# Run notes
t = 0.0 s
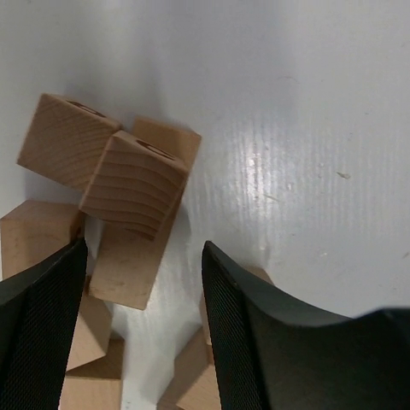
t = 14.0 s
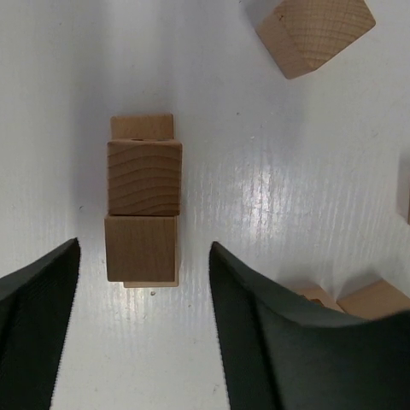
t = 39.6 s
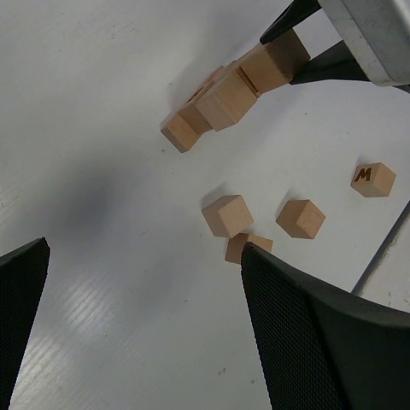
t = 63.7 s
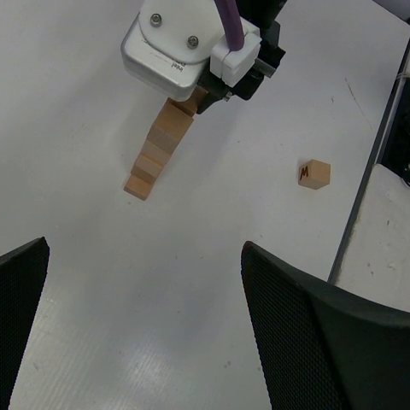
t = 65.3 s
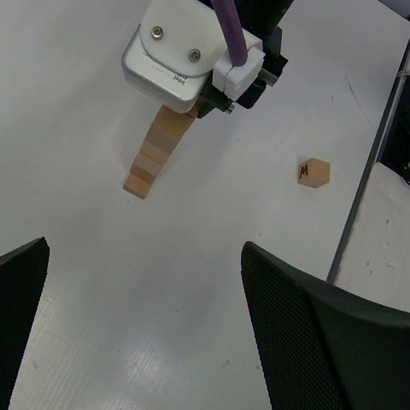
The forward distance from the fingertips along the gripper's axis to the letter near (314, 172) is 24.7 cm.
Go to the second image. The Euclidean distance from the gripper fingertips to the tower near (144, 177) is 3.3 cm.
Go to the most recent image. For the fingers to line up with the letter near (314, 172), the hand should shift 21.8 cm right.
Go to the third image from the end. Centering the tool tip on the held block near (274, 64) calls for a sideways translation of 8.6 cm right.
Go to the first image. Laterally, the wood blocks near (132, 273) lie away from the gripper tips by 0.5 cm left.
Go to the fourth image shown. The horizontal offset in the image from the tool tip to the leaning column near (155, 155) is 0.3 cm right.
